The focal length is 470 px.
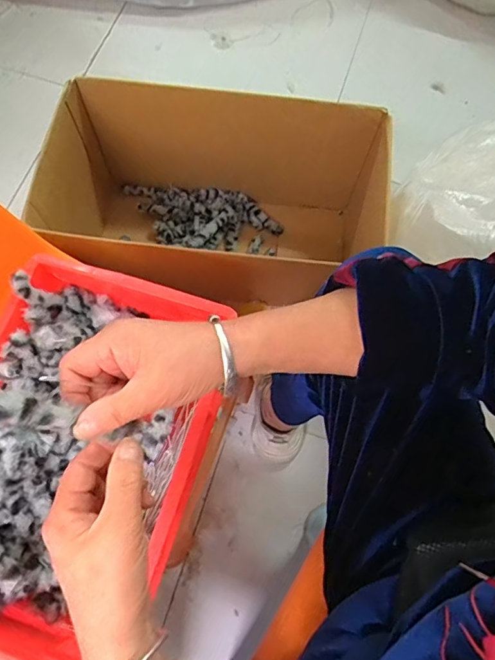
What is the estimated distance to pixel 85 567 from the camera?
289mm

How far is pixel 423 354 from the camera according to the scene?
38.2 centimetres

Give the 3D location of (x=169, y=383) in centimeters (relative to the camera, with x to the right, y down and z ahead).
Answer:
(-5.2, 3.6, 31.5)

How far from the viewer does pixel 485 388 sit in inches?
14.58

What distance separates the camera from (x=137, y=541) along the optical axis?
300 millimetres

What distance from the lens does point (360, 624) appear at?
0.40 meters

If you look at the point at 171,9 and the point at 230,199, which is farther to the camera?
the point at 171,9

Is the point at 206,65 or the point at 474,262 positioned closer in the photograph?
the point at 474,262

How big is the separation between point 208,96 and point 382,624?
0.75 m

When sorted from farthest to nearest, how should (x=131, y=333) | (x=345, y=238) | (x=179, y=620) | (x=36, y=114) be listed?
(x=36, y=114) → (x=345, y=238) → (x=179, y=620) → (x=131, y=333)

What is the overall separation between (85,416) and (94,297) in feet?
0.83

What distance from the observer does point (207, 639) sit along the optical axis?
0.76 metres

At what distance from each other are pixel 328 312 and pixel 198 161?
0.71m

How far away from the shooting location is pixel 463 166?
0.75 metres

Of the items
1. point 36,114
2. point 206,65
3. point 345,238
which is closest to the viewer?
point 345,238

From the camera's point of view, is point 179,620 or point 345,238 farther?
point 345,238

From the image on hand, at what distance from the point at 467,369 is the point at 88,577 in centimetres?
30.8

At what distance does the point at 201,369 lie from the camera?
1.064ft

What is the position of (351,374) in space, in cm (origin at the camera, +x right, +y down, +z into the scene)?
(8.5, 3.6, 38.1)

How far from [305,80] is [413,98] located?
0.860ft

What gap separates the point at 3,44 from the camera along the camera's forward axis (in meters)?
1.09

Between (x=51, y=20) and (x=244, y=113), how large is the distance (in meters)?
0.66

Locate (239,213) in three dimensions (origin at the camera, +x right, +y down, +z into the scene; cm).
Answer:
(-1.7, -24.1, 97.1)
